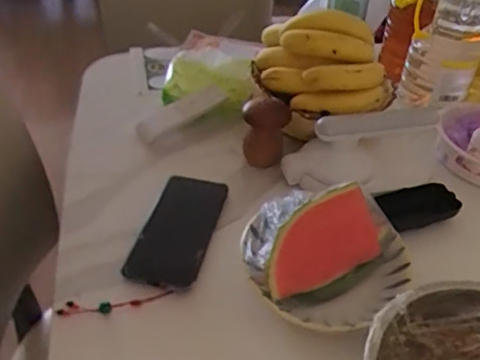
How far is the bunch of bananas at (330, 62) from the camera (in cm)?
72.6
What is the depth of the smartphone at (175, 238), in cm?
60.8
